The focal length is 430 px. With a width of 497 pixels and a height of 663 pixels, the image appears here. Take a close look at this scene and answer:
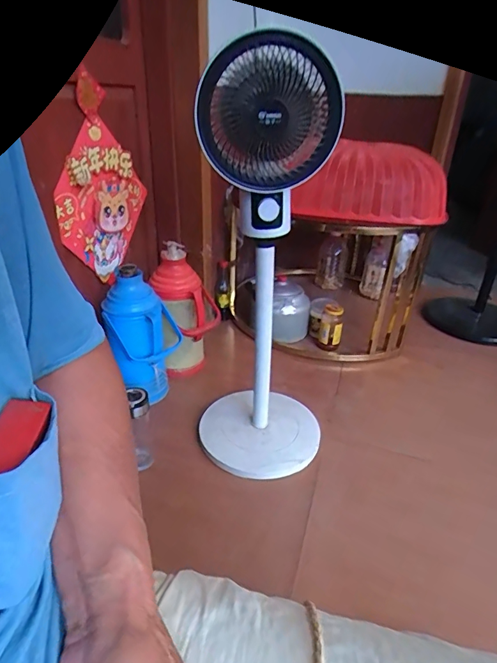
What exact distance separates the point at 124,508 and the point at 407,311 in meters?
1.391

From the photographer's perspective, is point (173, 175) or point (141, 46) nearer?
point (141, 46)

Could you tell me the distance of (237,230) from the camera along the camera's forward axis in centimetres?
152.7

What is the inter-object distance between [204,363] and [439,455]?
74.3 cm

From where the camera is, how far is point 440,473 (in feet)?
3.352

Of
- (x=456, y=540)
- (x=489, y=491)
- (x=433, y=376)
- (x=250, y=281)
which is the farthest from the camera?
(x=250, y=281)

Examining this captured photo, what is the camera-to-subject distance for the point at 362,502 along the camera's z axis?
95.8 cm

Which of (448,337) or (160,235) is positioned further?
(448,337)

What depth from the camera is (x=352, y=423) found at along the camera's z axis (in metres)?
1.144

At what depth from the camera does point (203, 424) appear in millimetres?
1090

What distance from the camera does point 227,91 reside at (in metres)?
0.637

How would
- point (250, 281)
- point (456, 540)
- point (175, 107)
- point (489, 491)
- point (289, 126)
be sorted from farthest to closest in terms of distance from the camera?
point (250, 281)
point (175, 107)
point (489, 491)
point (456, 540)
point (289, 126)

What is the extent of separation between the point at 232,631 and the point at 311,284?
1731mm

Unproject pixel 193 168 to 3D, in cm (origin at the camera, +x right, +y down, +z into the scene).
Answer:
(-16.3, -48.5, 127.0)

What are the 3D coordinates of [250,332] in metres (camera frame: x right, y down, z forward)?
(0.008, 0.003, 1.480)

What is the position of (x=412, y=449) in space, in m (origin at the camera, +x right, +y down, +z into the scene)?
(0.413, 0.299, 1.073)

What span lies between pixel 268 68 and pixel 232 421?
778 millimetres

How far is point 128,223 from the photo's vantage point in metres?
1.202

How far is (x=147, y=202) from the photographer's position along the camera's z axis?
1291 mm

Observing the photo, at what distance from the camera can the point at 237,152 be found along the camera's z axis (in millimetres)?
674

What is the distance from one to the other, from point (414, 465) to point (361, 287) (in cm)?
95.4

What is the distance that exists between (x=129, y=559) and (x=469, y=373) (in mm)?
1296

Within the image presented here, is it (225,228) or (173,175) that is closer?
(173,175)
